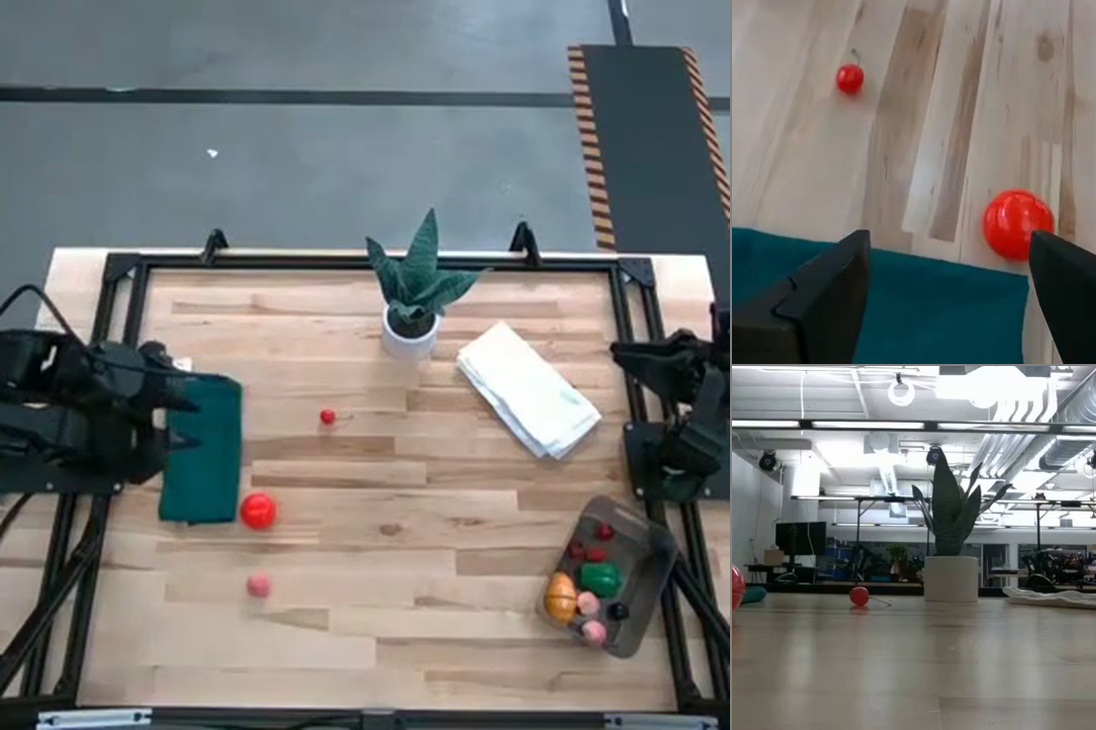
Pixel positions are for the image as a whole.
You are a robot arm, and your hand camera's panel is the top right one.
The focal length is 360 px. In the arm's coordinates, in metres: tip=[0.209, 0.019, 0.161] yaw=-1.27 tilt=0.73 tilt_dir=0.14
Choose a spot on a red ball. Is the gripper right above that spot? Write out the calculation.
Red ball: at (1018, 223)
Spot straight below the gripper: (904, 296)
Gap right in the picture: about 0.081 m
Gap up in the picture: about 0.050 m
Picture right, in the arm's axes = (cos(yaw), sin(yaw)) = (cos(-1.27), sin(-1.27)) = (0.296, -0.955)
Picture up, in the arm's axes = (-sin(yaw), cos(yaw)) = (0.955, 0.296)
Move = gap right * picture right + gap up * picture up = 0.081 * (0.296, -0.955) + 0.050 * (0.955, 0.296) = (0.072, -0.063) m
New position = tip + move = (0.209, 0.019) + (0.072, -0.063) = (0.281, -0.044) m
Length of the move = sqrt(0.072^2 + (-0.063)^2) = 0.096 m
Lined up (within 0.02 m)? 0.096 >= 0.02, so no
